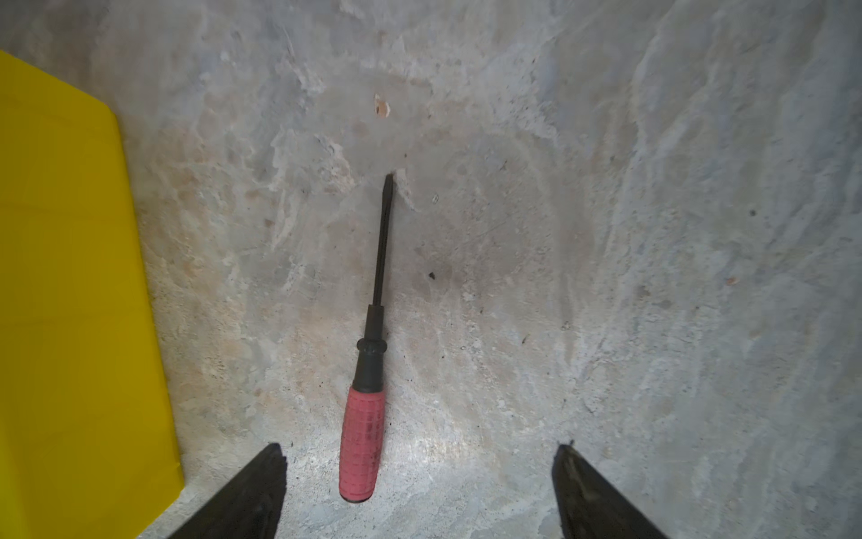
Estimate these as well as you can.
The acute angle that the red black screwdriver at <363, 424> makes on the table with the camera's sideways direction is 81 deg.
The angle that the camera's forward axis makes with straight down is 3 deg.
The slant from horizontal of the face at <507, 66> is 0 deg.
